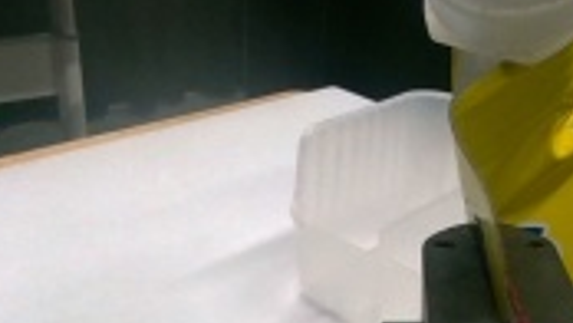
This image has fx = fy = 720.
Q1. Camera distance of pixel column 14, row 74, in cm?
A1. 185.5 centimeters.

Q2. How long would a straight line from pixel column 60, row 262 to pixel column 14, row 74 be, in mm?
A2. 1543 millimeters.

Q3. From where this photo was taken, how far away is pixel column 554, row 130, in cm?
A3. 10.0 centimeters.

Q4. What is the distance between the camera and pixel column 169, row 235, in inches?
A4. 17.7 inches.

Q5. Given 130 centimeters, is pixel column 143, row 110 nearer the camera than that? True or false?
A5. False.

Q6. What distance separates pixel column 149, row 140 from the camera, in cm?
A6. 58.5 centimeters.

